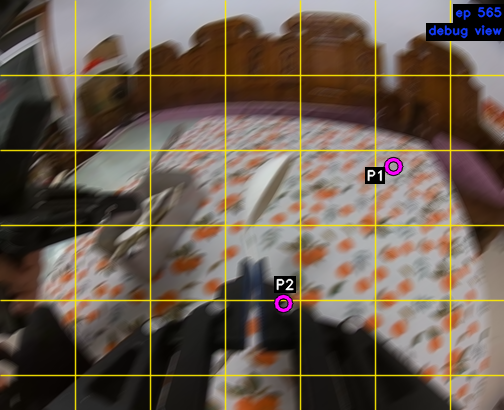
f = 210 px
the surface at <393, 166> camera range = 409 mm
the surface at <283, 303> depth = 79 mm
